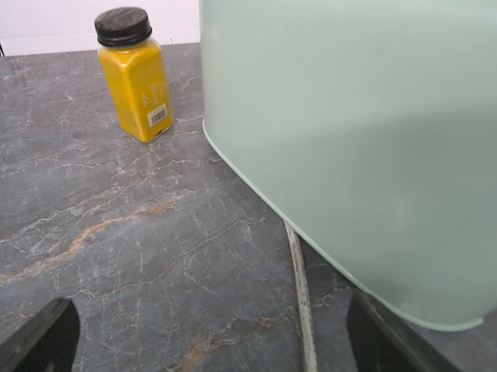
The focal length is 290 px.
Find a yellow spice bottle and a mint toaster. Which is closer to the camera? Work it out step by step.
Yellow spice bottle: at (134, 84), depth ≈ 24.2 cm
Mint toaster: at (412, 111), depth ≈ 10.4 cm
Depths: 10.4 < 24.2
Closer: mint toaster
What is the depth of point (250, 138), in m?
0.194
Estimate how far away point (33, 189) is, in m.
0.255
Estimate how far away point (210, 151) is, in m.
0.274
